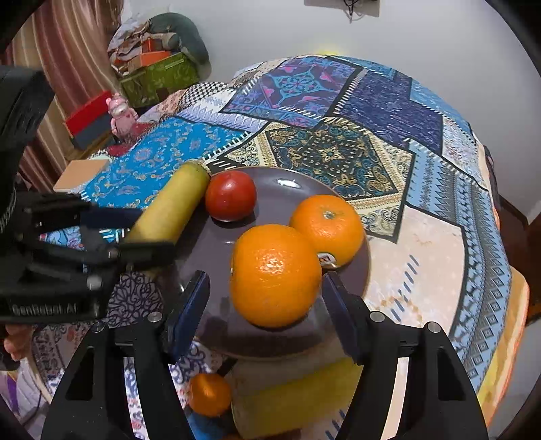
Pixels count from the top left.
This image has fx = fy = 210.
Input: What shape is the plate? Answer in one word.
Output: Round
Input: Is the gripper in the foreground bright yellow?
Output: No, it's black.
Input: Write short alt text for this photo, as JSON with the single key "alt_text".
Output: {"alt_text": "A black gripper reaching over a dark plate of fruit on a patchwork-patterned table"}
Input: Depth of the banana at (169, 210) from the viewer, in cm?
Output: 15.3 cm
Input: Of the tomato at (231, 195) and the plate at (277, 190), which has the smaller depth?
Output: The tomato
